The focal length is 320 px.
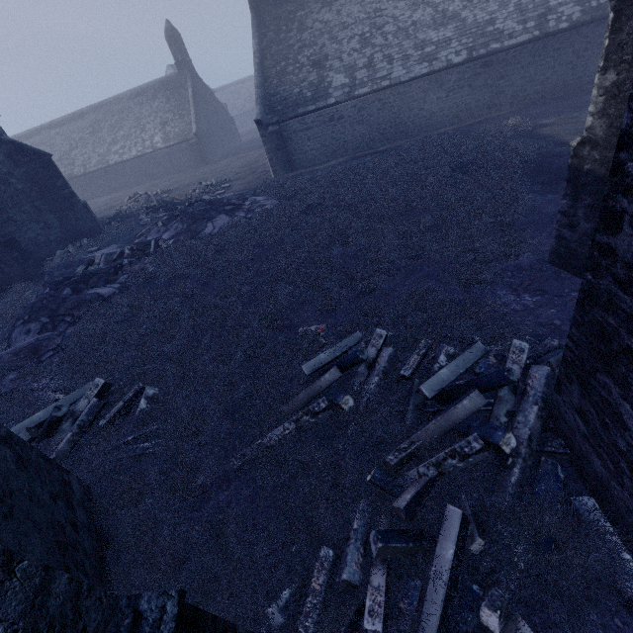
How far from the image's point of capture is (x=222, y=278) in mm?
9398

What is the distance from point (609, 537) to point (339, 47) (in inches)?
917

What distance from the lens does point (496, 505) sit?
3.26m

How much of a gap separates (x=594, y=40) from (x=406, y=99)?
907 cm

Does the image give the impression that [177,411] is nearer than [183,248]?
Yes

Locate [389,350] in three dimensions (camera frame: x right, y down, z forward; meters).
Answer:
(1.13, 0.53, 4.92)

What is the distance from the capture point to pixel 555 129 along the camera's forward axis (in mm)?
12836

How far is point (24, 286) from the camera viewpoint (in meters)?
14.1

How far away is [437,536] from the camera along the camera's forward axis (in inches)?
121

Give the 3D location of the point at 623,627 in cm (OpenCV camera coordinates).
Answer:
(249, 252, 257)

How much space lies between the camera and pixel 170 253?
12000 millimetres

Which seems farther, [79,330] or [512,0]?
[512,0]

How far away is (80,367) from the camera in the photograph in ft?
24.2

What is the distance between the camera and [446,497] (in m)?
3.36

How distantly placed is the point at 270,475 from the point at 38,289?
14.5 m

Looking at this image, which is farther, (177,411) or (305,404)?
(177,411)

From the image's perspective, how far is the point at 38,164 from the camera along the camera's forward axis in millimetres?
16562

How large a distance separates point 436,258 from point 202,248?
331 inches

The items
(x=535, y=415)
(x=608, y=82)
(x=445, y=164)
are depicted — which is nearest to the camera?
(x=535, y=415)

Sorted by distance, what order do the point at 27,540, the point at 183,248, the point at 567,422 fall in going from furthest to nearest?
the point at 183,248 > the point at 567,422 > the point at 27,540

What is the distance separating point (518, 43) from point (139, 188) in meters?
35.8

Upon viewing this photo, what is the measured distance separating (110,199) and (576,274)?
41.8 meters

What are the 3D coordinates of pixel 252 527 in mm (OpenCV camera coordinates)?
(-774, 2563, 3842)
